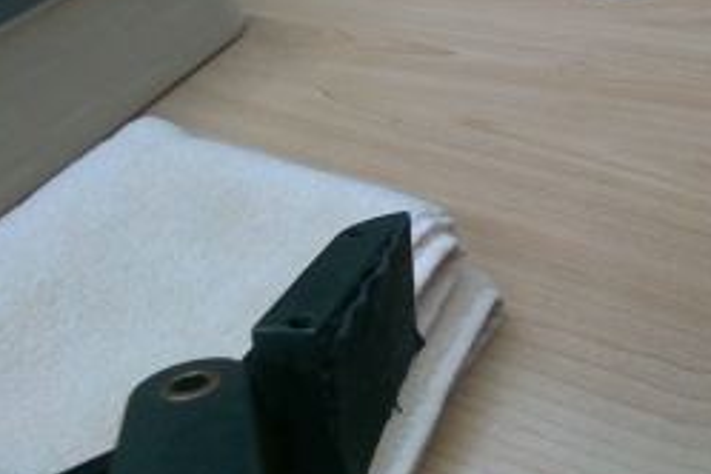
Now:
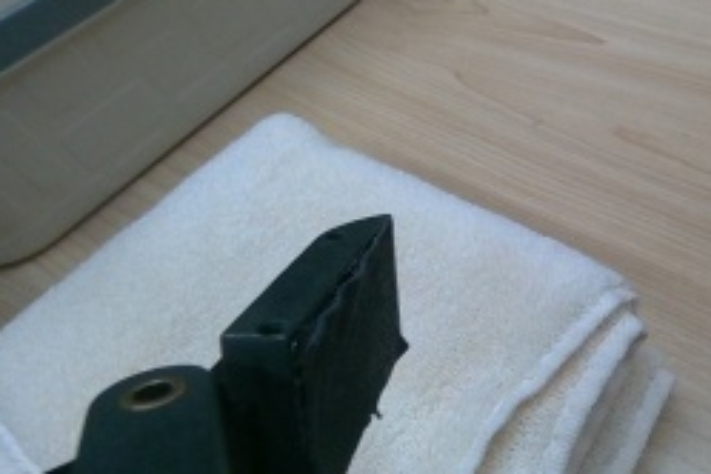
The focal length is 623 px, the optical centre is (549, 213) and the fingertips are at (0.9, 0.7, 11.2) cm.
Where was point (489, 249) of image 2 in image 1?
[328, 197]
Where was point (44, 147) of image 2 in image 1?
out of view
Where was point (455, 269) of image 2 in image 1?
[297, 214]
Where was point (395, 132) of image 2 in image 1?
[267, 143]
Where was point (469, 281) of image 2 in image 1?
[312, 223]
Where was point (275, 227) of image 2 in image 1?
[138, 202]
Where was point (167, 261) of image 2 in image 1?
[34, 238]
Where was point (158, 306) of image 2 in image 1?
[25, 275]
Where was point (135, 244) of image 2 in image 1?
[4, 229]
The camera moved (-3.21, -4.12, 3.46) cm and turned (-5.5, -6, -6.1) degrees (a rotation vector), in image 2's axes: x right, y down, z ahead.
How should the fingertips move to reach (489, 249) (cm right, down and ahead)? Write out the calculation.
In image 1: (328, 197)
Lens distortion: small
Without the rotation = (328, 197) rotated by (5.5, 6, 6.1) degrees = (403, 119)
Disparity in y = 119 - 249 = -130 px
Pixels from centre = 119 - 213 = -94 px
Depth = (focal length * move down - pixels from centre * move ahead) / disparity = (623 * (-4.12) - (-94) * 3.46) / (-130) = (-2566.76 - (-325.24)) / (-130) = -2241.52 / (-130) = 17.2 cm
Right of the camera = (x - centre x) * depth / focal length = (489 - 549) * 17.2 / 623 = -1.7 cm
Down from the camera = (y - centre y) * depth / focal length = (249 - 213) * 17.2 / 623 = 1.0 cm
Offset = (right, down, depth) - fingertips = (-1.7, 1.0, 17.2) - (0.9, 0.7, 11.2) = (-2.6, 0.3, 6.0) cm
Is that point where the fingertips would close? no
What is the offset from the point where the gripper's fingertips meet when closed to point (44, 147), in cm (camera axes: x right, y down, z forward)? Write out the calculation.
In image 1: out of view, so can't triangulate
Depth: about 24.5 cm
Right of the camera: about -20.1 cm
Down from the camera: about -2.6 cm
Offset = (right, down, depth) - fingertips = (-20.1, -2.6, 24.5) - (0.9, 0.7, 11.2) = (-21.0, -3.3, 13.3) cm
Is that point where the fingertips would close? no
